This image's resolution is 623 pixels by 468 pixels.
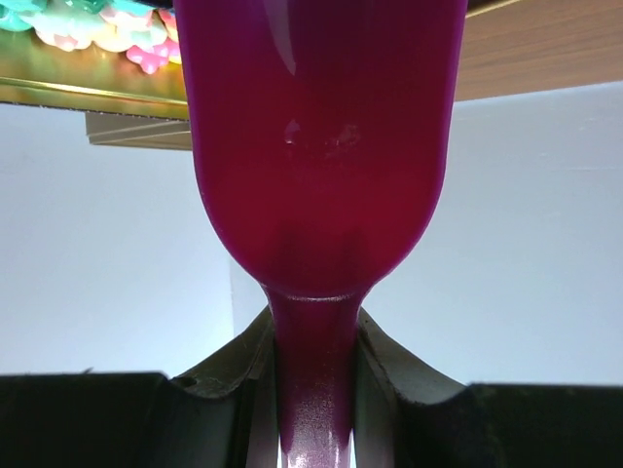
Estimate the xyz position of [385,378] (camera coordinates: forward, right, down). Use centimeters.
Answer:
(6.1, 1.1, 2.2)

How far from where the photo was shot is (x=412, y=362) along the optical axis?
7.1 cm

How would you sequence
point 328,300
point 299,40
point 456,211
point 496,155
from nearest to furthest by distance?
point 299,40, point 328,300, point 496,155, point 456,211

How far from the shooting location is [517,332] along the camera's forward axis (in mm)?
478

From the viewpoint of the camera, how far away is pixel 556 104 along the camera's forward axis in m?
0.421

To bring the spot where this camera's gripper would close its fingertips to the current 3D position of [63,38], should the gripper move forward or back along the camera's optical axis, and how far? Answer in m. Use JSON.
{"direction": "forward", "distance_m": 0.050}

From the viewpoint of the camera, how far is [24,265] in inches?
20.42

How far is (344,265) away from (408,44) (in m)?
0.046

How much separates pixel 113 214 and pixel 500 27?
58.0 cm

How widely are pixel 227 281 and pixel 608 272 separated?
0.649m

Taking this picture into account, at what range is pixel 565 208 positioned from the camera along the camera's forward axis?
16.91 inches

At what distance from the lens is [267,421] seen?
9.0 centimetres

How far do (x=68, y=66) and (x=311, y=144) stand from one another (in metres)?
0.207

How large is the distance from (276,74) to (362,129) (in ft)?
0.064

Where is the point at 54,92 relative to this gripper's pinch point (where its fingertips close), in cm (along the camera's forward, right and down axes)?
(5.7, -14.3, -9.8)

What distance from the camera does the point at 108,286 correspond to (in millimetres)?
612

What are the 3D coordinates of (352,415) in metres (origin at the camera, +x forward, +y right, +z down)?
(0.108, 0.009, 0.050)

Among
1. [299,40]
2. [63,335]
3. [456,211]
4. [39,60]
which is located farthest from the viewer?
[63,335]

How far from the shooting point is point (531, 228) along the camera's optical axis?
454 mm

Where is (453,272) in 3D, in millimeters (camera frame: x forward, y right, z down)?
(519, 181, 44)

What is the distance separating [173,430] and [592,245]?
49.3 centimetres

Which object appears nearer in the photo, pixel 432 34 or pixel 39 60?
pixel 432 34

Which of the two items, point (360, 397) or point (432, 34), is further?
point (360, 397)

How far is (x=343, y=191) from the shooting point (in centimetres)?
8.0

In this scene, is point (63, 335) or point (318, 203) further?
point (63, 335)

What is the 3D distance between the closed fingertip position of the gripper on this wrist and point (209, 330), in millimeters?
692

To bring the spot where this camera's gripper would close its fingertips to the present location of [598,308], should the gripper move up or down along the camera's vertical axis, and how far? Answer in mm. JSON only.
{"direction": "down", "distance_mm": 59}
